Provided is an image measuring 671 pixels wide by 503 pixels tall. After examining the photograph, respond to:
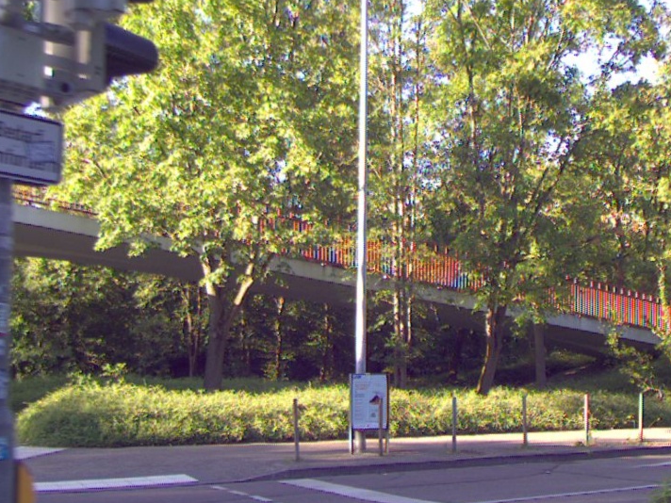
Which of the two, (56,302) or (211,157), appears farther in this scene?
(56,302)

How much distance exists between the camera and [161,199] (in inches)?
706

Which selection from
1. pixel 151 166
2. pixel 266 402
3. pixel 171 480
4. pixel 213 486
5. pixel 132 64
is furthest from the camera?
pixel 151 166

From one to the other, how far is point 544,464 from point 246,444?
15.5ft

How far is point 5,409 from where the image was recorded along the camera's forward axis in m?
18.7

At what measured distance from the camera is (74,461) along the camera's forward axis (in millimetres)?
12844

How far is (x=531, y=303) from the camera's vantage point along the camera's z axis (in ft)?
79.1

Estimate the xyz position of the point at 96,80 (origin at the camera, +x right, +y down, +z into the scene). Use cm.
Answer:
(-89, -61, 353)

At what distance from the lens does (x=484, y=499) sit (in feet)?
32.3

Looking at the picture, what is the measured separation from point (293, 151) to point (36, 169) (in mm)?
12620

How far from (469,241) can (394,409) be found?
3618mm

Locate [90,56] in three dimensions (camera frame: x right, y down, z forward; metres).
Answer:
(-0.89, -0.68, 3.46)

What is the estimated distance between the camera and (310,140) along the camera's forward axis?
16.0 metres

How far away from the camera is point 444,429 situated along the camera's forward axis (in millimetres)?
18188

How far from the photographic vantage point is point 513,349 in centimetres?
3970

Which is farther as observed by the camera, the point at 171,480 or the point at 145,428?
the point at 145,428

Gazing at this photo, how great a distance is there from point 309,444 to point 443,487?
4.51 m

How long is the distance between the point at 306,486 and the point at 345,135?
28.0 ft

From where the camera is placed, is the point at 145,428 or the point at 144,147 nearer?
the point at 145,428

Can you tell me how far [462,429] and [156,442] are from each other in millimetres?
6233

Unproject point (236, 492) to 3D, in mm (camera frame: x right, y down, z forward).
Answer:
(-1152, 2674, 10549)

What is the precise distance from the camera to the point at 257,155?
16.8m

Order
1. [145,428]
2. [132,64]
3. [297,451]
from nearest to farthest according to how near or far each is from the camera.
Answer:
[132,64]
[297,451]
[145,428]
